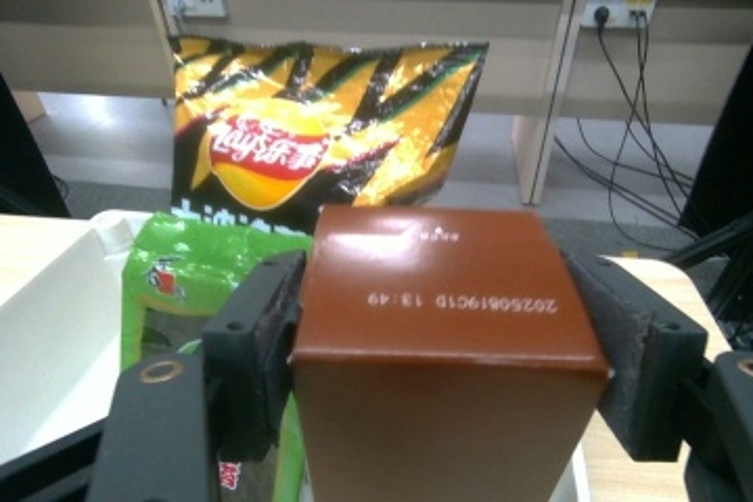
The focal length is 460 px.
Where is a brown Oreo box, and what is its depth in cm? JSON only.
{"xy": [450, 362], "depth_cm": 7.2}
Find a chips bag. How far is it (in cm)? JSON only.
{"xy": [314, 126], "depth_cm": 20.3}
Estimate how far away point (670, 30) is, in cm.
121.6
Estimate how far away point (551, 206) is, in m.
1.622
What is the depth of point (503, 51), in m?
1.334
